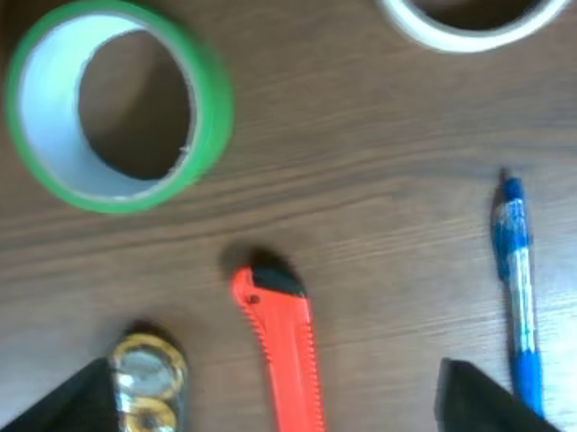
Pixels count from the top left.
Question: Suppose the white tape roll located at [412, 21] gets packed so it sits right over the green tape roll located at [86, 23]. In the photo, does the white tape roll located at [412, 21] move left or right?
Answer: left

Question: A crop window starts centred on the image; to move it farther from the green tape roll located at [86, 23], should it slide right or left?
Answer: right

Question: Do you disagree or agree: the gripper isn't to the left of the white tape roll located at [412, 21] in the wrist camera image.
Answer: disagree

